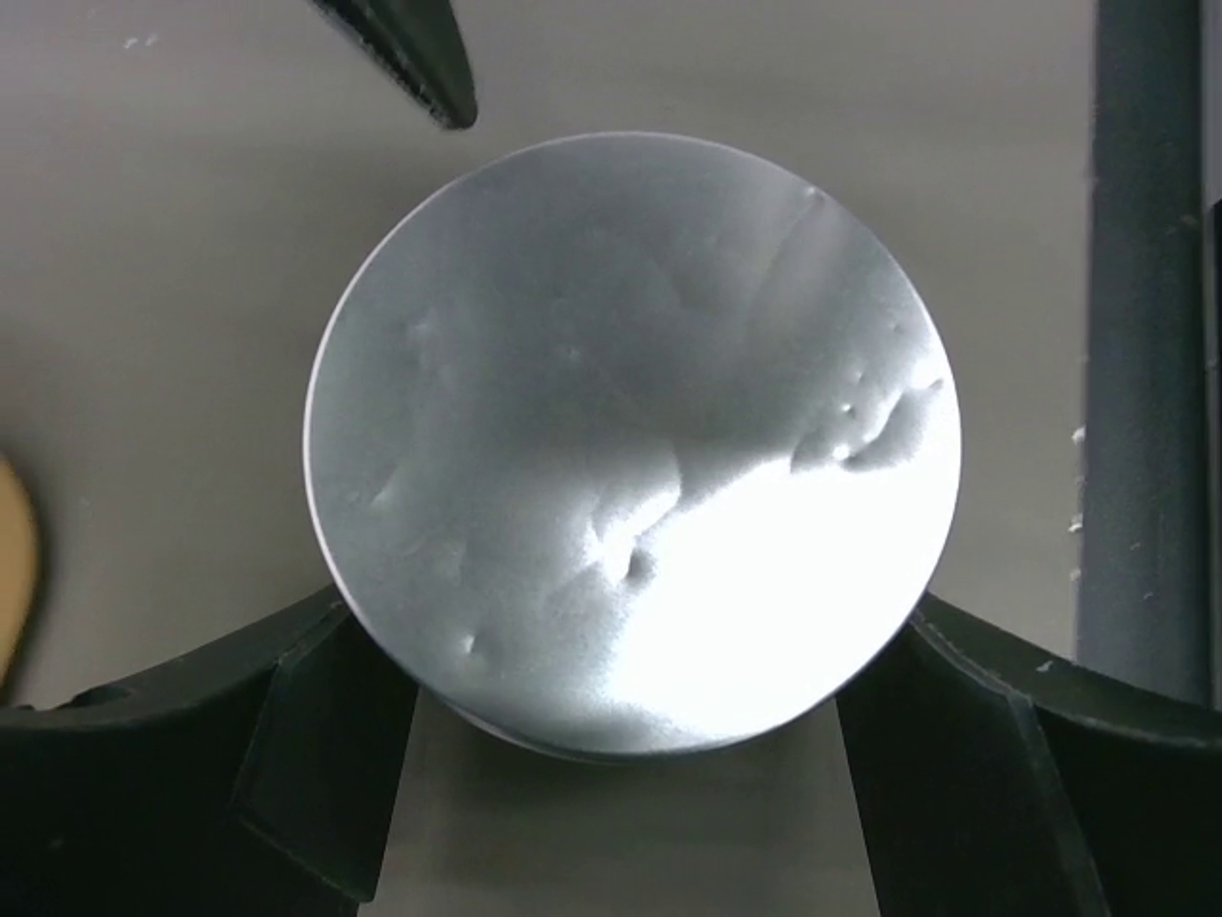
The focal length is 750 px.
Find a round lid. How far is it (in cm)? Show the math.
Location: (634, 405)
Edges: (306, 463), (958, 425)
Size in pixels = √((958 - 306)² + (463 - 425)²) = 653 px
Actual size ≈ 8.0 cm
Distance from the camera = focal length × actual size / size in pixels = 750 × 8.0 / 653 = 9.2 cm
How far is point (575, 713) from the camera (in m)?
0.08
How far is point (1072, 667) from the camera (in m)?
0.08
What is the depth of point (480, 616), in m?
0.09
